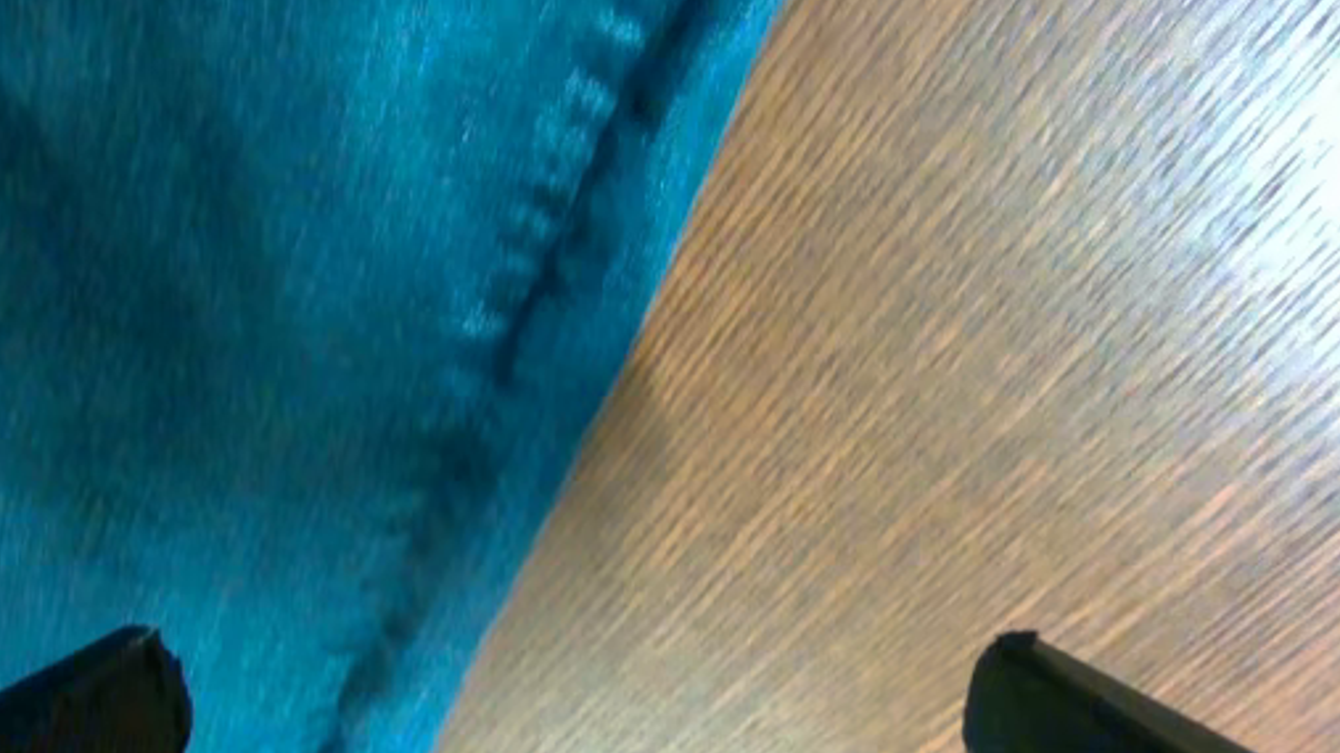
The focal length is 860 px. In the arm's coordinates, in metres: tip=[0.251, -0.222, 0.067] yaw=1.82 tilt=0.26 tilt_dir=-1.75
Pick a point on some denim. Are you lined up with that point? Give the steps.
Denim: at (336, 112)
Going straight down, the gripper lands at: (669, 421)
Offset right in the picture ≈ -0.060 m
Offset up in the picture ≈ 0.057 m
Picture right, in the arm's axes = (cos(yaw), sin(yaw)) = (cos(1.82), sin(1.82)) = (-0.247, 0.969)
Picture up, in the arm's axes = (-sin(yaw), cos(yaw)) = (-0.969, -0.247)
Move = offset right × picture right + offset up × picture up = -0.060 × (-0.247, 0.969) + 0.057 × (-0.969, -0.247) = (-0.040, -0.072) m
New position = tip + move = (0.251, -0.222) + (-0.040, -0.072) = (0.211, -0.294) m
Distance to move = √((-0.040)² + (-0.072)²) = 0.082 m
Lined up (within 0.02 m)? 0.082 ≥ 0.02, so no
